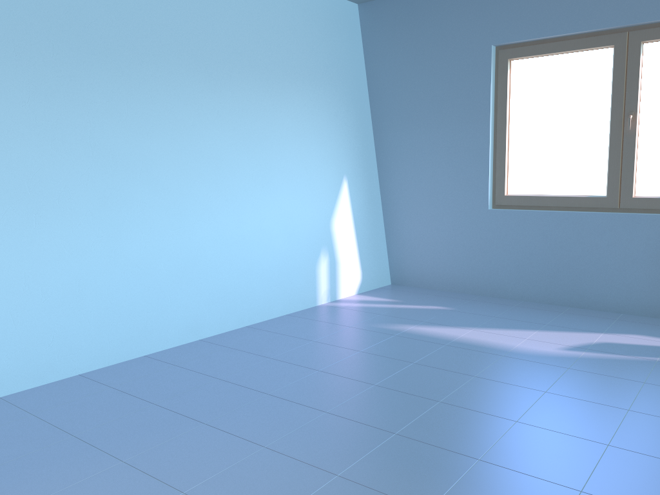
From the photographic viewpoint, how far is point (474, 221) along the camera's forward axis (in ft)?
15.3

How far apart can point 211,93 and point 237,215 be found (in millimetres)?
801

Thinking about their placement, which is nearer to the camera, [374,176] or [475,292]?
[475,292]

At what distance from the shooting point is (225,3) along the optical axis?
12.6 ft

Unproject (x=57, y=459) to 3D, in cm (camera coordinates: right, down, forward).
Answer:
(-103, 80, 215)

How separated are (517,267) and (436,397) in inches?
84.6

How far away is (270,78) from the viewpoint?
13.5 feet

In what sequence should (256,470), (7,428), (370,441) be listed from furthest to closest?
(7,428) > (370,441) > (256,470)

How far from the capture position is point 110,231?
312 cm

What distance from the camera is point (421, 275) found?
5.02 m

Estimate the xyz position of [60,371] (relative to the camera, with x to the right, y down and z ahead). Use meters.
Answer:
(-1.40, 0.64, 2.97)

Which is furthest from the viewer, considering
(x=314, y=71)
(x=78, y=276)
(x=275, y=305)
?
(x=314, y=71)

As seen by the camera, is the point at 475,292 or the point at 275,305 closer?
the point at 275,305

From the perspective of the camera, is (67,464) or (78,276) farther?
(78,276)

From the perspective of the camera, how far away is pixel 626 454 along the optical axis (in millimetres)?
2106

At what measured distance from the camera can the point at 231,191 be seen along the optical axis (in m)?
3.76

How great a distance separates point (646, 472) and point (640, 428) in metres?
0.36

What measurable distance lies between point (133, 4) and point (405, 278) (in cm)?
308

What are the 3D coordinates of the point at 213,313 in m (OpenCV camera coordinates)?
(-0.76, 0.43, 3.69)

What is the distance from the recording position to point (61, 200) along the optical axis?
2902 mm

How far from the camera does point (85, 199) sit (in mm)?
2996

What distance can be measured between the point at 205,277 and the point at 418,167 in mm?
2196

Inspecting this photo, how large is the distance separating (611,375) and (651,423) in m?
0.56
